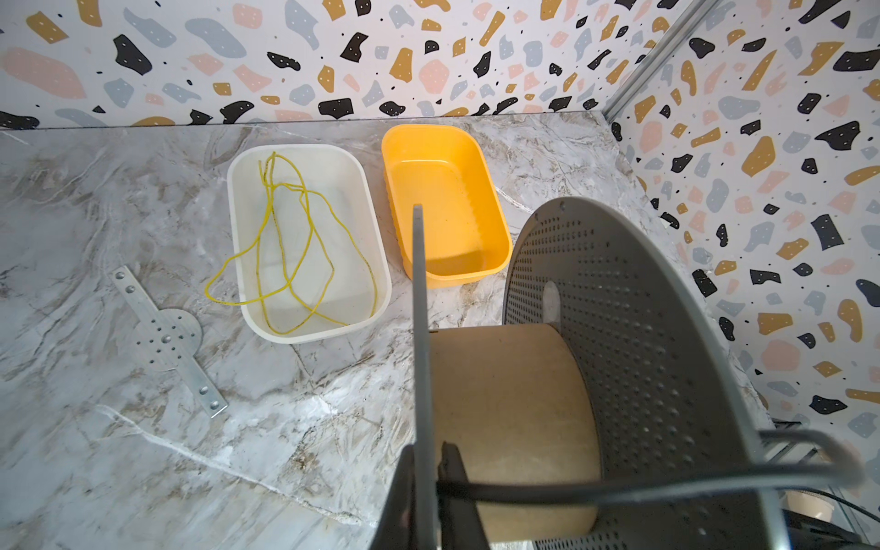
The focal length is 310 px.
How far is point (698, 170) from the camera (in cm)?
65.3
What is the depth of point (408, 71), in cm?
51.3
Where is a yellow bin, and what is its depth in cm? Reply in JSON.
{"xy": [438, 176], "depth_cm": 53.8}
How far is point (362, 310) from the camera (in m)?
0.422
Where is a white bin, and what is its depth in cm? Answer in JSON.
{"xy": [331, 170], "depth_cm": 44.9}
